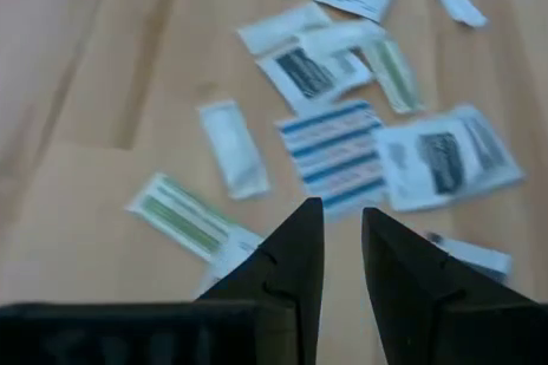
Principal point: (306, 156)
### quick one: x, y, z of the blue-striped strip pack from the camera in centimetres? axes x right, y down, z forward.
(1.3, -0.9, 22.1)

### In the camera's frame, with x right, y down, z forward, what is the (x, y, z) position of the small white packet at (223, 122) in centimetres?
(-4.7, -1.9, 21.8)

